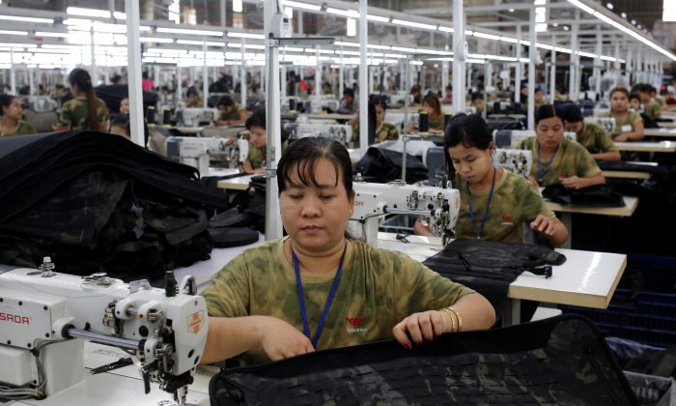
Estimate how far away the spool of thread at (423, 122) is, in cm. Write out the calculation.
Opposite edges: (422, 110), (422, 132)
Actual size ~ 14.5 cm
Apparent size = 132 - 110 = 22 px
Focal length ~ 790 px
Distance from the camera = focal length * actual size / apparent size = 790 * 14.5 / 22 = 520.7 cm
